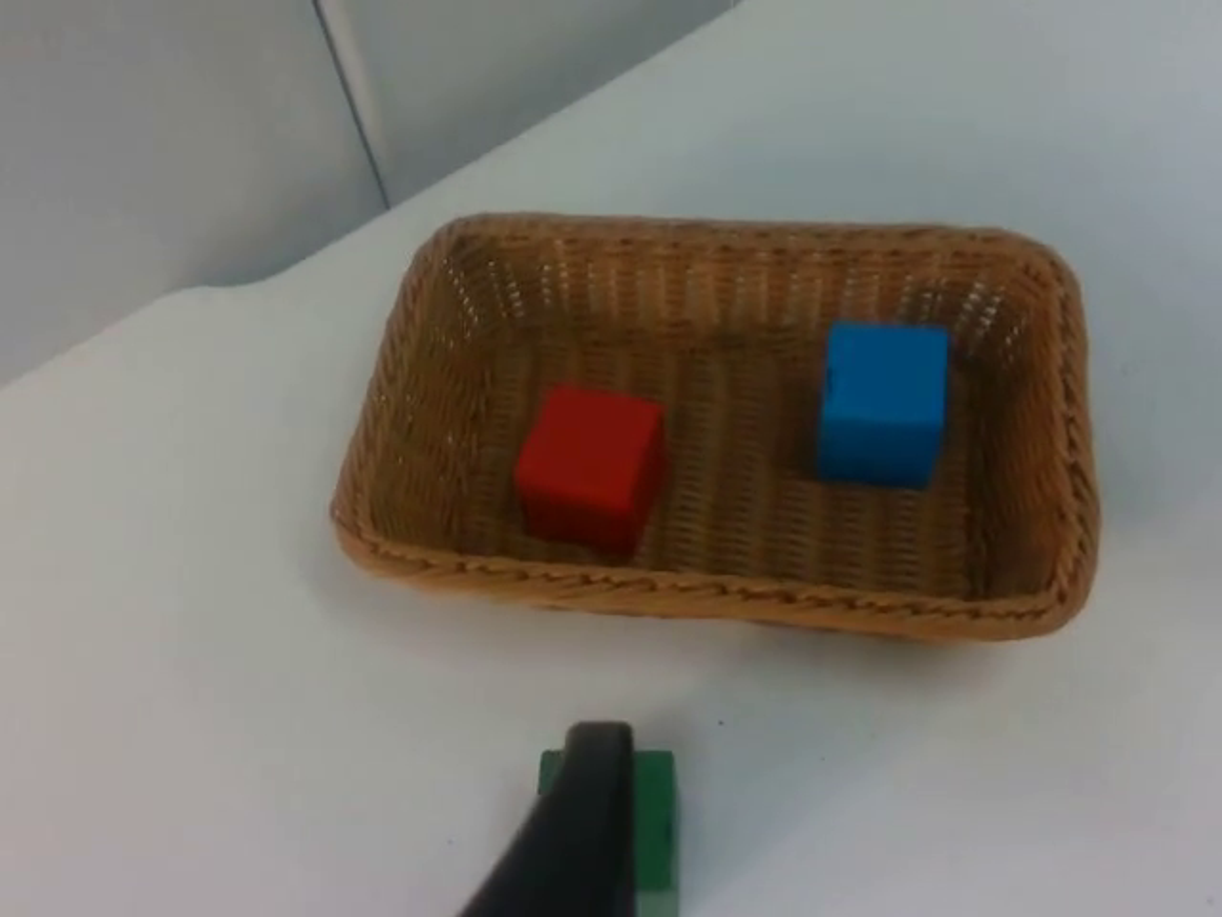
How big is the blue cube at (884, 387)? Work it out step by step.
Physical size ≈ 6.9 cm
Edge pixels: (876, 485), (890, 325)
Size in pixels = √((890 − 876)² + (485 − 325)²) = 161 px
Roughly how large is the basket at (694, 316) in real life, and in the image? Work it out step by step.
Physical size ≈ 29.2 cm
Edge pixels: (367, 395), (1090, 443)
Size in pixels = √((1090 − 367)² + (443 − 395)²) = 725 px
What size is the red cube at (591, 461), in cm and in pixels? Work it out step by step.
Physical size ≈ 6.5 cm
Edge pixels: (574, 541), (607, 392)
Size in pixels = √((607 − 574)² + (541 − 392)²) = 153 px
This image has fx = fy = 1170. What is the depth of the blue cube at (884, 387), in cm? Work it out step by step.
Distance = focal length × physical size / size in pixels = 1170 × 6.9 / 161 = 50.1 cm
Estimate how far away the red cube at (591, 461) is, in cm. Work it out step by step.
Distance = focal length × physical size / size in pixels = 1170 × 6.5 / 153 = 49.7 cm
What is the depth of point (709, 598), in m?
0.433
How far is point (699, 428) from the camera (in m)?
0.541
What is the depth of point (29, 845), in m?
0.474
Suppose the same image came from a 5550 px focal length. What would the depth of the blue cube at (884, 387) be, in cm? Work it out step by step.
Distance = focal length × physical size / size in pixels = 5550 × 6.9 / 161 = 237.9 cm
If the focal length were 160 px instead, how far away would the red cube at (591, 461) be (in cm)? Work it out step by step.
Distance = focal length × physical size / size in pixels = 160 × 6.5 / 153 = 6.8 cm
